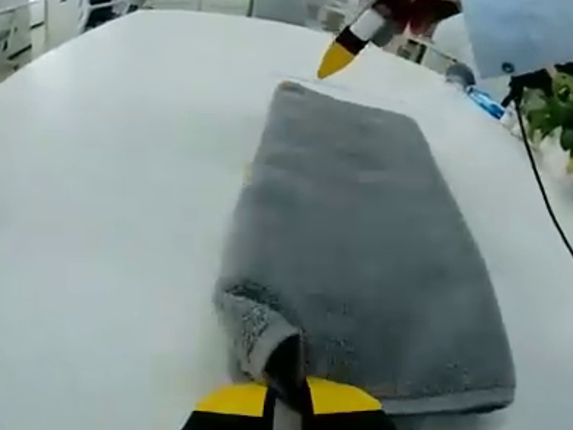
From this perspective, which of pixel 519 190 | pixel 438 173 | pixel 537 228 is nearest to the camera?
pixel 438 173

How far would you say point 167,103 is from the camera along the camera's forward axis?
30.9 cm

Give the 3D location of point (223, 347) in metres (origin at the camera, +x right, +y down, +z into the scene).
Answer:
(-0.032, 0.064, 0.142)

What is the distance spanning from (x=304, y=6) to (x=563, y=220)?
7.540 feet

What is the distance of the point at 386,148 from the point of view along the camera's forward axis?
29.3 cm

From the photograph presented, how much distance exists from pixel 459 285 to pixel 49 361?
9.26 inches

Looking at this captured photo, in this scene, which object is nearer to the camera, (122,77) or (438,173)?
(438,173)

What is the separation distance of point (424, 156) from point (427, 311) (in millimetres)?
203

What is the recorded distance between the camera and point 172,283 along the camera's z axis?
0.160 metres

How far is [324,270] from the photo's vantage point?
0.163 meters

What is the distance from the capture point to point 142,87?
1.086 feet

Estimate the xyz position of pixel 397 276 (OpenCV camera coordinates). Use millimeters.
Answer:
(63, 34, 167)

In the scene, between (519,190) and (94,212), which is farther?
(519,190)

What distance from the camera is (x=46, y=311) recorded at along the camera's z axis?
0.409 ft

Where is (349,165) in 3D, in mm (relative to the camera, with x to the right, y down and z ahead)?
(52, -42, 254)

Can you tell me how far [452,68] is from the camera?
937 millimetres

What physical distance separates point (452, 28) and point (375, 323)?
379.2cm

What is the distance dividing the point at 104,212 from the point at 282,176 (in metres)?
0.127

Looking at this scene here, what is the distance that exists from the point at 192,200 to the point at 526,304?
0.300m

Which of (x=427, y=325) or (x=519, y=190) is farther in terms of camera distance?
(x=519, y=190)

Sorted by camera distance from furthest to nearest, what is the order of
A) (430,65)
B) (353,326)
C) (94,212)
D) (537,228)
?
(430,65), (537,228), (94,212), (353,326)

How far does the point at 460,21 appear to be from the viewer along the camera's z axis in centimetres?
251.8

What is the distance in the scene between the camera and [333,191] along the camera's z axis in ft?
0.720
